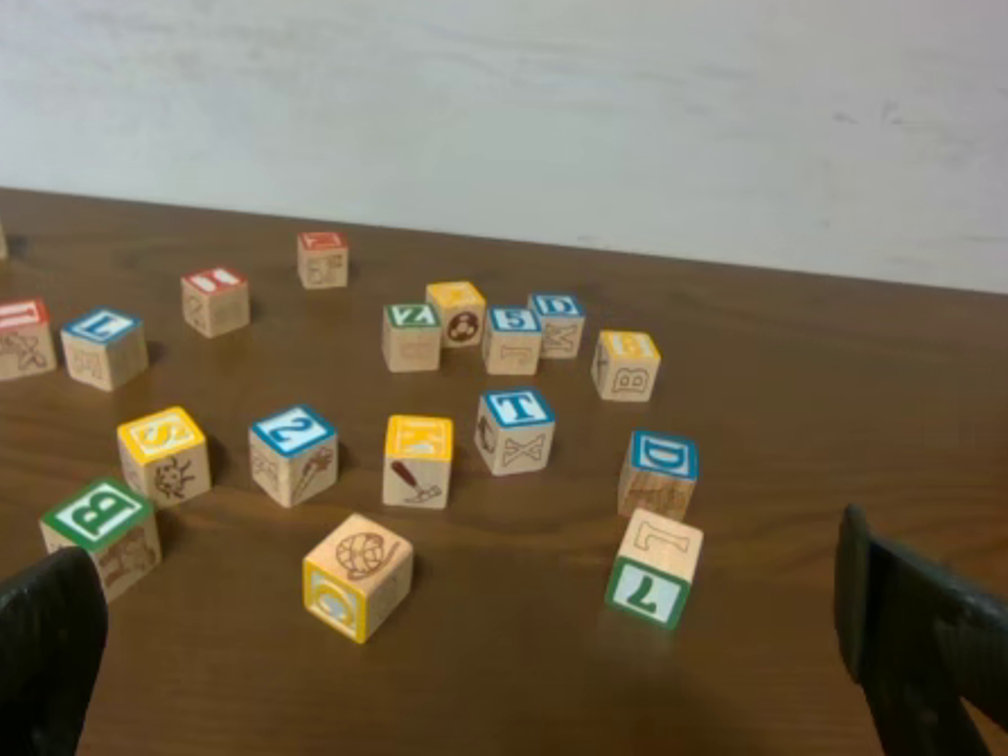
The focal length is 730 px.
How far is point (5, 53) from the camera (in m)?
0.553
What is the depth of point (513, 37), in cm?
53.9
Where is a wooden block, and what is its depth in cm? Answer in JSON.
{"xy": [361, 560], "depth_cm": 27.2}
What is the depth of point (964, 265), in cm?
62.4
